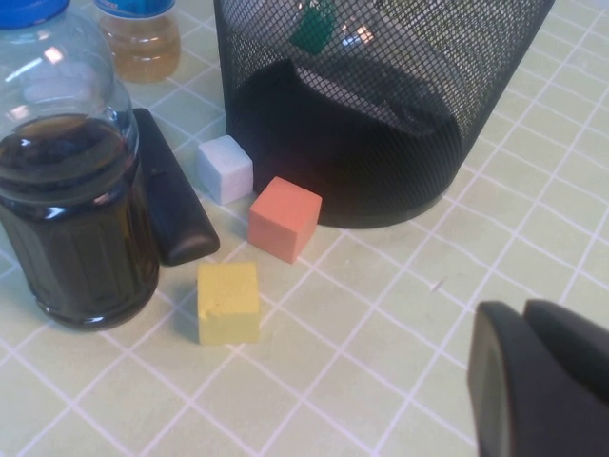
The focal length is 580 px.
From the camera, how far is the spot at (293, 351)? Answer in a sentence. Seen from the camera, the spot at (293, 351) lies at a depth of 0.342 m.
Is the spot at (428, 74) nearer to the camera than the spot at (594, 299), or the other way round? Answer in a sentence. Of the spot at (594, 299) and the spot at (428, 74), the one in front from the camera's view is the spot at (428, 74).
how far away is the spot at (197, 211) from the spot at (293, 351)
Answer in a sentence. The straight-line distance between the spot at (293, 351) and the spot at (197, 211) is 0.112 m.
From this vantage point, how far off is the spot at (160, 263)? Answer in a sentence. From the viewpoint of this photo, the spot at (160, 263) is 0.371 m away.
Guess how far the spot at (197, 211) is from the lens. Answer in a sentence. The distance from the camera to the spot at (197, 211) is 0.379 m.
